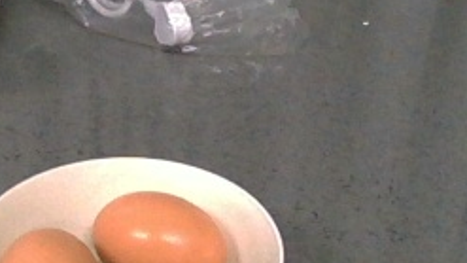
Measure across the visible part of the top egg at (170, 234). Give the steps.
Real size ~ 5.3 cm
Edge pixels: (93, 238), (219, 232)
Size in the image = sqrt((219 - 93)**2 + (238 - 232)**2) = 126 px
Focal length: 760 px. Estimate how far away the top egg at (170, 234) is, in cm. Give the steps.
Distance = focal length * real size / size in the image = 760 * 5.3 / 126 = 32.0 cm
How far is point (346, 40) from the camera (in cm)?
58.2
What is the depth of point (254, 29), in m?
0.552
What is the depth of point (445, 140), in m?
0.448
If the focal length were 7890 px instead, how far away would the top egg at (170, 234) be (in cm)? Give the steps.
Distance = focal length * real size / size in the image = 7890 * 5.3 / 126 = 331.9 cm
